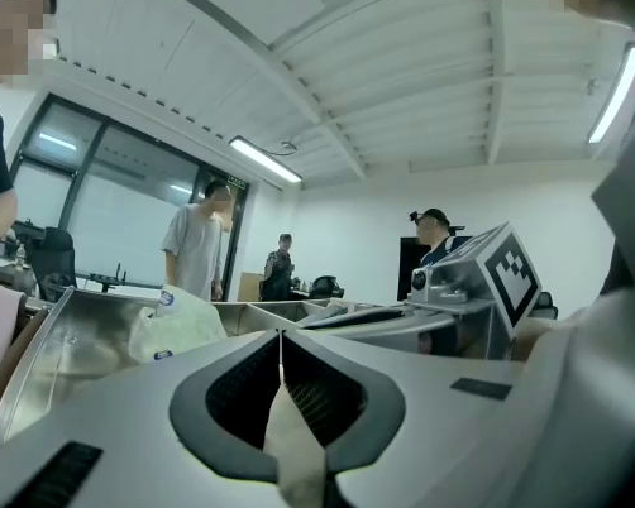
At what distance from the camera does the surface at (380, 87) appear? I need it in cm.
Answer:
about 150.3 cm
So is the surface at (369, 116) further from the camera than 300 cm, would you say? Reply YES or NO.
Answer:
NO
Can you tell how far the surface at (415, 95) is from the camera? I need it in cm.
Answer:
about 152.4 cm
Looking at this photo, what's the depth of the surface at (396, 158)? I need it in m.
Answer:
about 2.721 m
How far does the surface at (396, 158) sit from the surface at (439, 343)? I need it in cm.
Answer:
about 324.0 cm
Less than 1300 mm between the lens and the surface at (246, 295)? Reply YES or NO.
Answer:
NO
